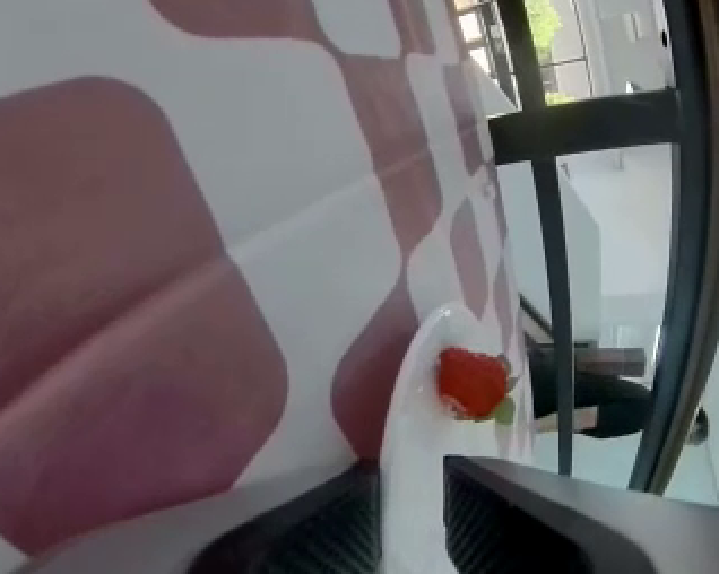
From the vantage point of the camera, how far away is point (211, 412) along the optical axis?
0.225ft

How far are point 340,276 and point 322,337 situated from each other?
2.1cm

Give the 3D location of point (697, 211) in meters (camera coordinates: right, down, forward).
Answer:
(0.398, -0.095, 0.290)

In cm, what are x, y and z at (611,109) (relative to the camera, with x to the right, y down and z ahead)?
(27.3, -20.2, 29.6)

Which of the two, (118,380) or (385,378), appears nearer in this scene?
(118,380)

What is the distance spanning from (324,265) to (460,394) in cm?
8.6

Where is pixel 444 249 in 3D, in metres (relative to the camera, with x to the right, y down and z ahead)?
(0.046, -0.020, 0.180)

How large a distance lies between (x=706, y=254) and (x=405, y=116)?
434 mm

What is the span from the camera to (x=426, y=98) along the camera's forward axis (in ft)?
0.595

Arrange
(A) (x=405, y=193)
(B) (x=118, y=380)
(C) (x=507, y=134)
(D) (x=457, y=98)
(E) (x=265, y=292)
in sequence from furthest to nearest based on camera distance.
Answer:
(C) (x=507, y=134), (D) (x=457, y=98), (A) (x=405, y=193), (E) (x=265, y=292), (B) (x=118, y=380)

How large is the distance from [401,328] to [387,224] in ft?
0.143

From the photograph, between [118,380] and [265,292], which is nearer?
[118,380]

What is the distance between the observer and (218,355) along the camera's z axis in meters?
0.071

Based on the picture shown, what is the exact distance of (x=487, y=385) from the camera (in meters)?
0.139

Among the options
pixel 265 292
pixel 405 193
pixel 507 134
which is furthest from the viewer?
pixel 507 134

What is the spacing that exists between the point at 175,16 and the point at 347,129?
6.5 centimetres

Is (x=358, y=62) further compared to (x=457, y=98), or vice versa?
(x=457, y=98)

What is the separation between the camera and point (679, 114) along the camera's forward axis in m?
0.256

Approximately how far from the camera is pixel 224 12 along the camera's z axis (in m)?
0.075

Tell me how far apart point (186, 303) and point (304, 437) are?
0.187ft

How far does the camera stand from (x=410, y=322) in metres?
0.145

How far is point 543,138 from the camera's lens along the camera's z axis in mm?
347

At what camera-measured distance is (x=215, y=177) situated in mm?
74
